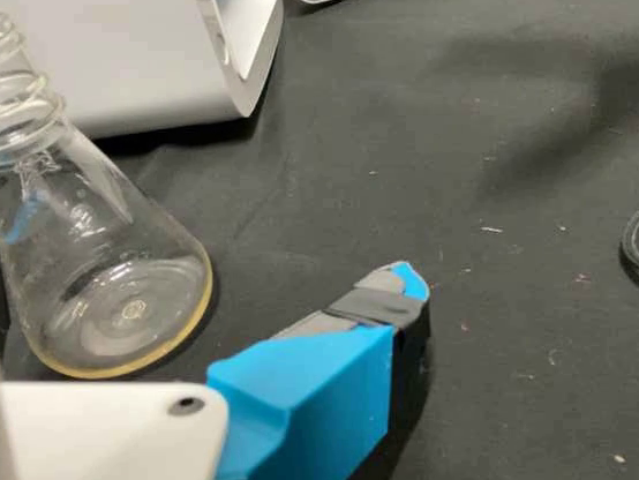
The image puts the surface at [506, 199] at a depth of 256 mm.
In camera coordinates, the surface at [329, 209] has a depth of 278 mm.
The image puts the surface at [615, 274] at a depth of 207 mm.
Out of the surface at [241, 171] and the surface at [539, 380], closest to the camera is the surface at [539, 380].
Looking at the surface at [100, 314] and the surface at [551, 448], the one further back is the surface at [100, 314].
